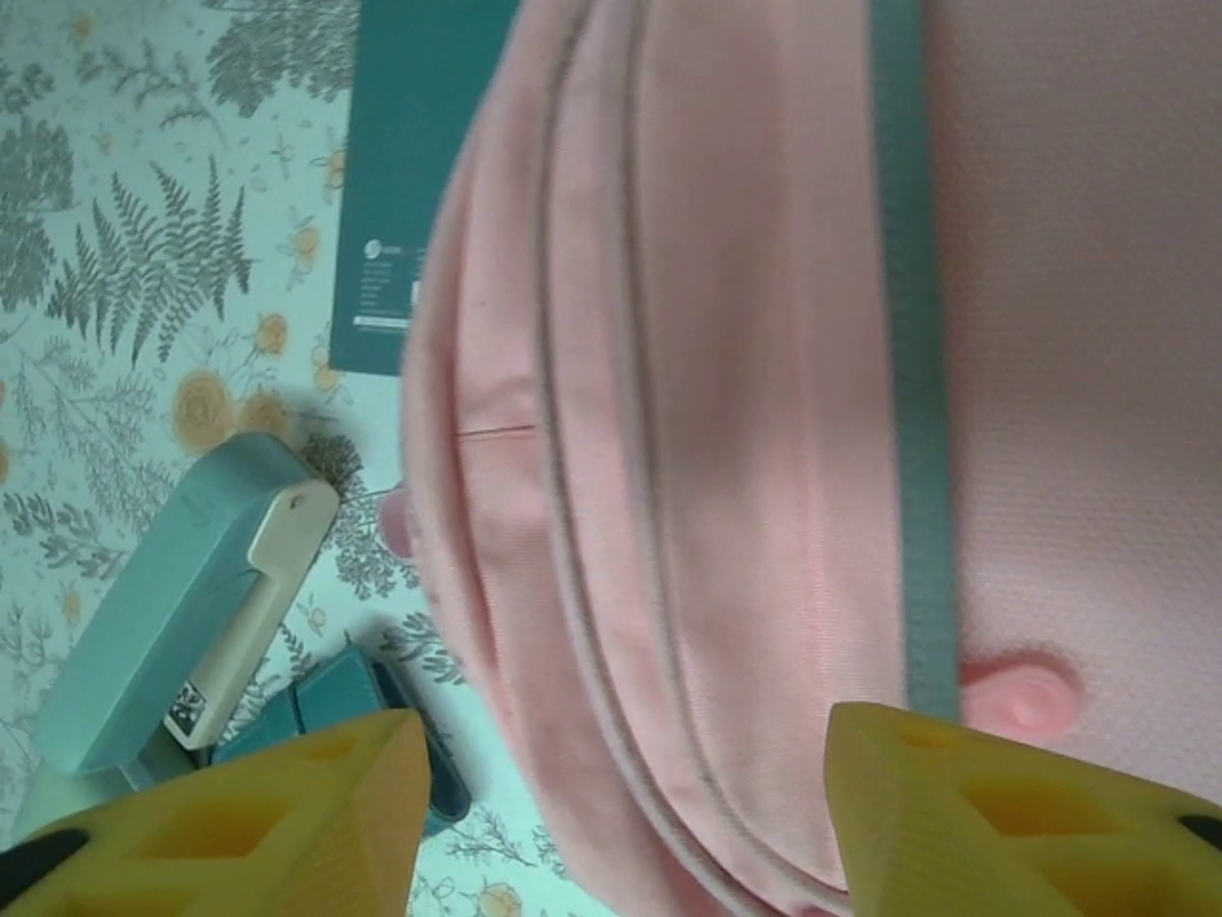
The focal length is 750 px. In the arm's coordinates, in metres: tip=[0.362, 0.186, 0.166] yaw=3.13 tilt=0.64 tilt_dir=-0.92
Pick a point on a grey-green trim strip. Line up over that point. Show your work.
Grey-green trim strip: pixel (898, 42)
Spot straight below the gripper: (758, 644)
Offset right in the picture: about 0.032 m
Offset up in the picture: about 0.116 m
Picture right, in the arm's axes = (cos(yaw), sin(yaw)) = (cos(3.13), sin(3.13)) = (-1.000, 0.012)
Picture up, in the arm's axes = (-sin(yaw), cos(yaw)) = (-0.012, -1.000)
Move = offset right * picture right + offset up * picture up = 0.032 * (-1.000, 0.012) + 0.116 * (-0.012, -1.000) = (-0.033, -0.116) m
New position = tip + move = (0.362, 0.186) + (-0.033, -0.116) = (0.329, 0.070) m
Length of the move = sqrt((-0.033)^2 + (-0.116)^2) = 0.121 m
Lined up before moving (within 0.02 m)? 0.121 >= 0.02, so no
